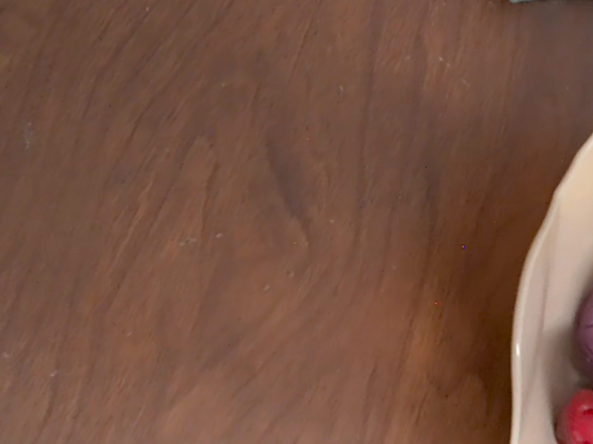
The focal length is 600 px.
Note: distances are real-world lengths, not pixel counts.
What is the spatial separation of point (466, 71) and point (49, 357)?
0.568 feet

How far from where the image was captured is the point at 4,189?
19.9 centimetres

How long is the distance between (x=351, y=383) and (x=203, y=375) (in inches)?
1.96

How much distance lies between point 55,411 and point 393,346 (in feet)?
0.352

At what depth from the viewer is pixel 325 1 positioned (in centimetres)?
22.8

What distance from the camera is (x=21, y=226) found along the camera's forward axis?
0.199m

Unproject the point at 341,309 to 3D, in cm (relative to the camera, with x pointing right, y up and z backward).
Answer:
(1.7, -2.9, -21.5)

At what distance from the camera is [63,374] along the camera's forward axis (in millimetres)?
196

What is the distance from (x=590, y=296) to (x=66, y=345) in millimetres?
177

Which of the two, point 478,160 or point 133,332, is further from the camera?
point 478,160

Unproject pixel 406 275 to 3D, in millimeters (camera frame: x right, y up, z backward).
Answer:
(42, -19, -221)

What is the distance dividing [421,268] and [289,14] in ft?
0.326

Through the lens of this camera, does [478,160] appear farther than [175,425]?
Yes

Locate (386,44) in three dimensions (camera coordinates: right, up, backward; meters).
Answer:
(0.036, 0.064, -0.231)

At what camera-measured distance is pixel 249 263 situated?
210mm

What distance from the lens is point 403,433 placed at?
0.701 ft

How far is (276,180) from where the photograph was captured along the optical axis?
0.709 ft

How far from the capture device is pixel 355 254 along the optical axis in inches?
8.59

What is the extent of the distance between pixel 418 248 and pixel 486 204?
3.4 cm

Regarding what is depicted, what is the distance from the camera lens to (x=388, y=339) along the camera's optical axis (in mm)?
217
